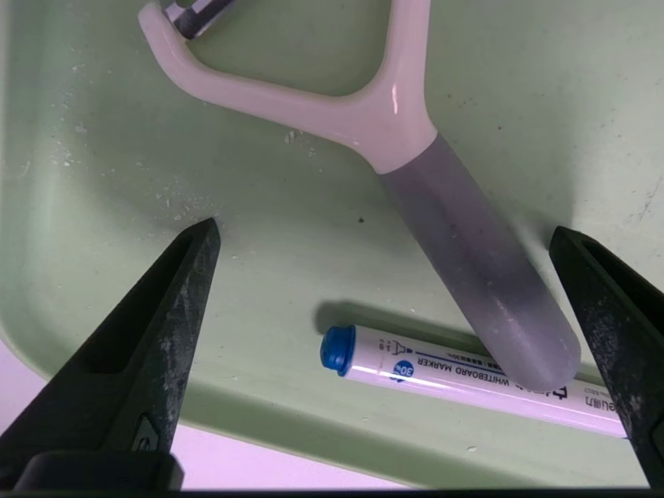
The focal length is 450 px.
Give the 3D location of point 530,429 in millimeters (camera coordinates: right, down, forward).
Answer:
(76, 69, 167)

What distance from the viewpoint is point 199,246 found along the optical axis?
0.356 feet

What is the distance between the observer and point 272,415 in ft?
0.527

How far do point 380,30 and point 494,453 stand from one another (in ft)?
0.523

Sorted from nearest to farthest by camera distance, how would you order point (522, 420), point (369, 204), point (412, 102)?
point (412, 102)
point (369, 204)
point (522, 420)

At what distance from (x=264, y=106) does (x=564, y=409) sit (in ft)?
0.422

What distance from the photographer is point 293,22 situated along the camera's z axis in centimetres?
10.0

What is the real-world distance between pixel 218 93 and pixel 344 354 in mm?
78

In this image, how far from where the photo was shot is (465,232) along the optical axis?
106mm

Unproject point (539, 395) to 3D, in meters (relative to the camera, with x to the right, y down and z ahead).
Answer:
(0.066, 0.047, 0.138)

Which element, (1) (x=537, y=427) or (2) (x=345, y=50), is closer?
(2) (x=345, y=50)

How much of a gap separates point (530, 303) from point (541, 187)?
32mm

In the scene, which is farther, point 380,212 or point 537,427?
point 537,427

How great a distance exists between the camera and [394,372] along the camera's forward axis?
0.131 m

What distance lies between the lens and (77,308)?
0.462ft

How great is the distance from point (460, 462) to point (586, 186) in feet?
0.391

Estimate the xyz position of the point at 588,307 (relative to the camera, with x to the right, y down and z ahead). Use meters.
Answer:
(0.060, 0.014, 0.101)

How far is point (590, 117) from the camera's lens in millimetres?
110

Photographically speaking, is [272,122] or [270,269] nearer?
[272,122]

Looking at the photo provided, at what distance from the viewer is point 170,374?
88mm

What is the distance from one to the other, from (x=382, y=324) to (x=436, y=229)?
0.047 m

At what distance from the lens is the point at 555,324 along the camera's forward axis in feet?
0.390

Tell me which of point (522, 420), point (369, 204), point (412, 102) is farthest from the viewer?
point (522, 420)
